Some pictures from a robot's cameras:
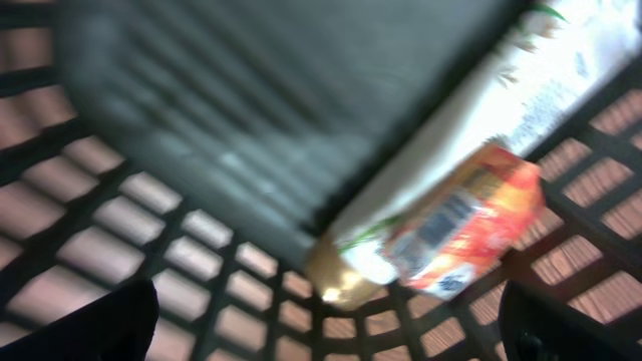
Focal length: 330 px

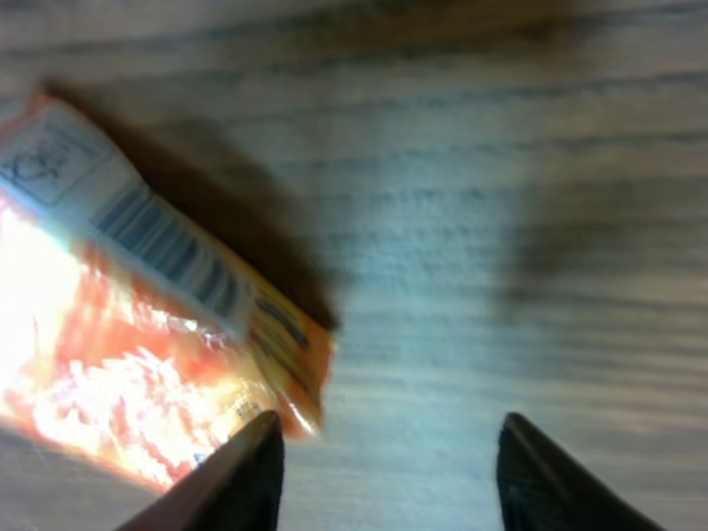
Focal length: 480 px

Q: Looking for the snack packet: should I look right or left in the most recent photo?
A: left
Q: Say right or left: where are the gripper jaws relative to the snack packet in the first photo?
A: left
